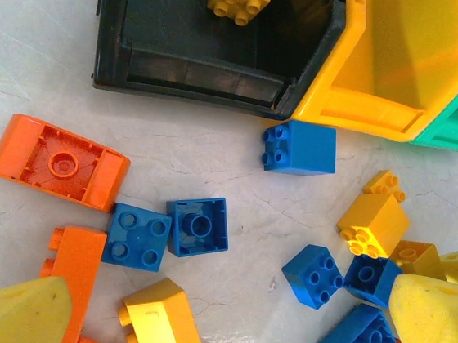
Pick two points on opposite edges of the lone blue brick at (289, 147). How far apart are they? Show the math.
Real span ≈ 4.9 cm
Edges: (264, 147), (335, 147)
Span in the image = 335 - 264 = 71 px
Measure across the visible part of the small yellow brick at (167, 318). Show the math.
Real span ≈ 3.4 cm
Edges: (134, 335), (191, 308)
Span in the image = sqrt((191 - 134)^2 + (335 - 308)^2) = 63 px
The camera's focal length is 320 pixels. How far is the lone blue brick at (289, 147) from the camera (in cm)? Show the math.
Distance = focal length * real span / span in the image = 320 * 4.9 / 71 = 22.1 cm
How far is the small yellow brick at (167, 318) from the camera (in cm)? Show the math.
Distance = focal length * real span / span in the image = 320 * 3.4 / 63 = 17.3 cm
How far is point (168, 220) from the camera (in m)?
0.181
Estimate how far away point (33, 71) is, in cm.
17.3
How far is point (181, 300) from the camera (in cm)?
16.8
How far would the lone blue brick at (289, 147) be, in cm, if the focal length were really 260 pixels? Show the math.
Distance = focal length * real span / span in the image = 260 * 4.9 / 71 = 17.9 cm
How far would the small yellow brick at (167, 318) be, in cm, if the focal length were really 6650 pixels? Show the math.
Distance = focal length * real span / span in the image = 6650 * 3.4 / 63 = 358.9 cm
